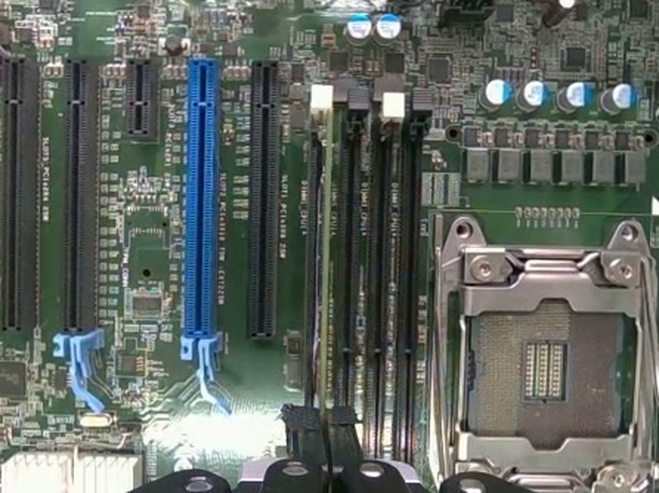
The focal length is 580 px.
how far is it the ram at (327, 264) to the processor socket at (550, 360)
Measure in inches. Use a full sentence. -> The vector from the ram at (327, 264) to the processor socket at (550, 360) has a length of 3.2 inches.
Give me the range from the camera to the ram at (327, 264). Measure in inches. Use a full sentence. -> The range from the camera to the ram at (327, 264) is 7.7 inches.
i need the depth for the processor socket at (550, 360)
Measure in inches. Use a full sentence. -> Along the camera's viewing axis, the processor socket at (550, 360) is 7.8 inches out.
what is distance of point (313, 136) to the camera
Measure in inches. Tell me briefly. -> The camera is separated from point (313, 136) by 7.6 inches.
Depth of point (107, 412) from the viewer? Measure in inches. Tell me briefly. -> The camera sees point (107, 412) at a depth of 7.7 inches.
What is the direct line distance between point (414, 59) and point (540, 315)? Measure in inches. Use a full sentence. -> Taking depth into account, point (414, 59) and point (540, 315) are 3.8 inches apart.
